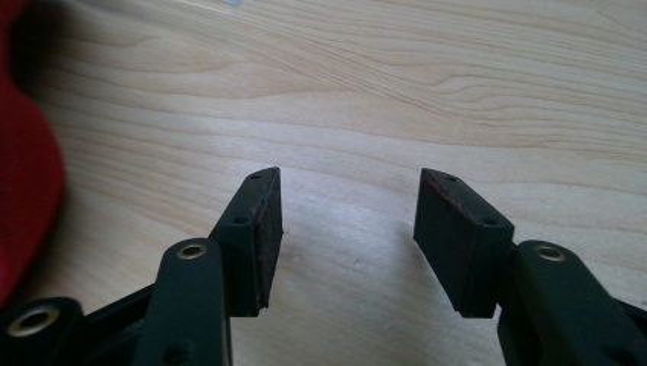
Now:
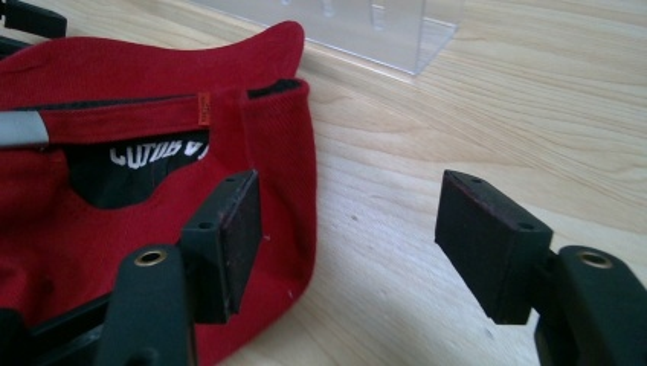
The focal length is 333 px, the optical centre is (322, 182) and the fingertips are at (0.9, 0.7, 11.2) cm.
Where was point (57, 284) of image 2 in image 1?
out of view
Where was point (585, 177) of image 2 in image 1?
[406, 94]
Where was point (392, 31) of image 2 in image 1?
out of view
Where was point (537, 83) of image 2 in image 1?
[366, 0]
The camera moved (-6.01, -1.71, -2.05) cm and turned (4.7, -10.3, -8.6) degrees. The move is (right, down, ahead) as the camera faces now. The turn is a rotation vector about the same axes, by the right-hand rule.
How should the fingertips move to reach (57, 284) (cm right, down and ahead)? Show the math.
Match in image 1: out of view, so can't triangulate
Depth by eye ≈ 15.0 cm
Right of the camera ≈ -12.1 cm
Down from the camera ≈ 4.6 cm
Offset = (right, down, depth) - fingertips = (-12.1, 4.6, 15.0) - (0.9, 0.7, 11.2) = (-13.0, 3.9, 3.8) cm
Between the fingers? no
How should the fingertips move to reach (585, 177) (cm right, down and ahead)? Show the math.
Match in image 1: (406, 94)
Lens distortion: small
Corrected for the turn = (406, 94) rotated by (-4.7, 10.3, 8.6) degrees = (482, 136)
Parallax in x = 482 - 585 = -103 px
Pixels from centre = 482 - 322 = 160 px
Depth = (focal length · move right - pixels from centre · move ahead) / parallax = (333 · (-6.01) - 160 · (-2.05)) / (-103) = (-2001.33 - (-328)) / (-103) = -1673.33 / (-103) = 16.2 cm
Right of the camera = (x - centre x) · depth / focal length = (585 - 322) · 16.2 / 333 = 12.8 cm
Down from the camera = (y - centre y) · depth / focal length = (177 - 182) · 16.2 / 333 = -0.2 cm
Offset = (right, down, depth) - fingertips = (12.8, -0.2, 16.2) - (0.9, 0.7, 11.2) = (11.9, -0.9, 5.0) cm
Between the fingers? no
